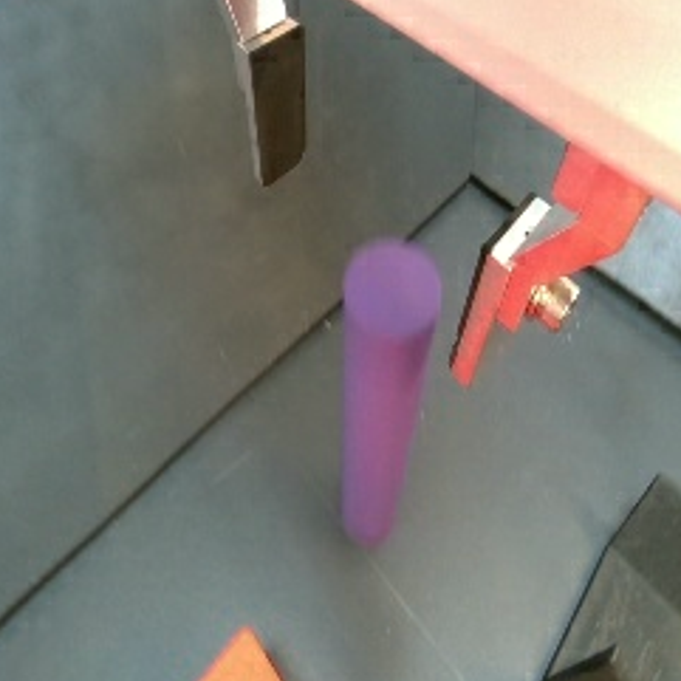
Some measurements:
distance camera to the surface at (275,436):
29 cm
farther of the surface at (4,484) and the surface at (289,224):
The surface at (289,224)
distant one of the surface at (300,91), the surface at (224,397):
The surface at (224,397)
